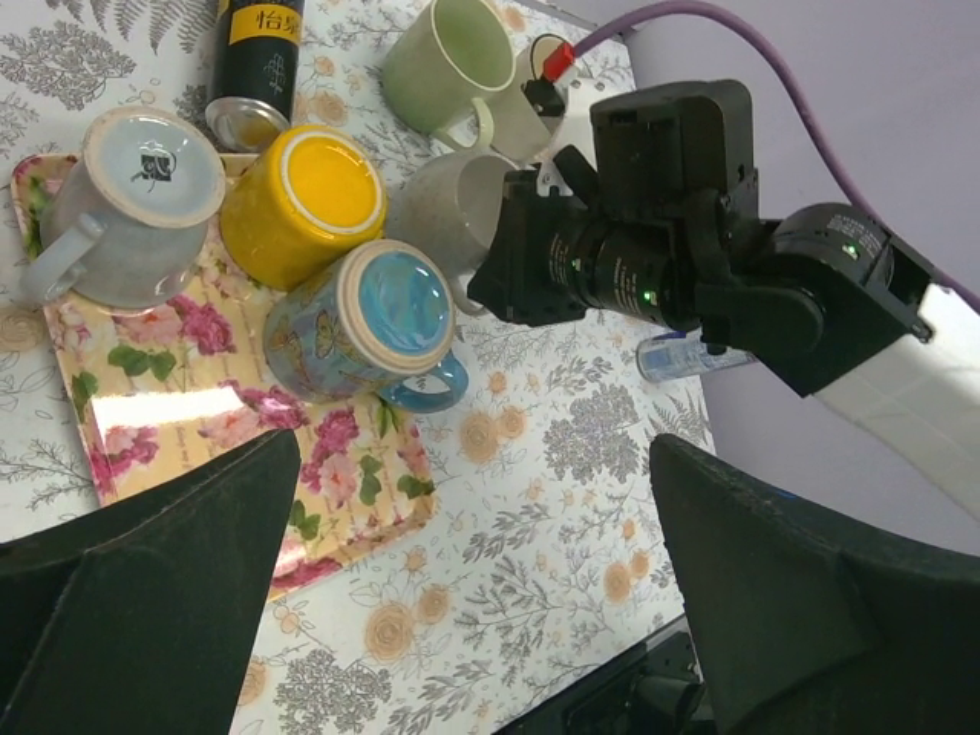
Input: How far are the gripper fingertips from the white mug at pixel (x=124, y=225)? A rough figure will do. Tell me briefly.
Output: Roughly 0.25 m.
Input: How far must I push the gripper forward so the fingertips line up with the yellow mug at pixel (x=311, y=199)? A rough figure will do. Tell me briefly.
Output: 0.23 m in the pointing direction.
Input: How far apart are the fingertips and the floral tray at pixel (x=172, y=386)? A rough figure will do. Tell me briefly.
Output: 0.30 m away.
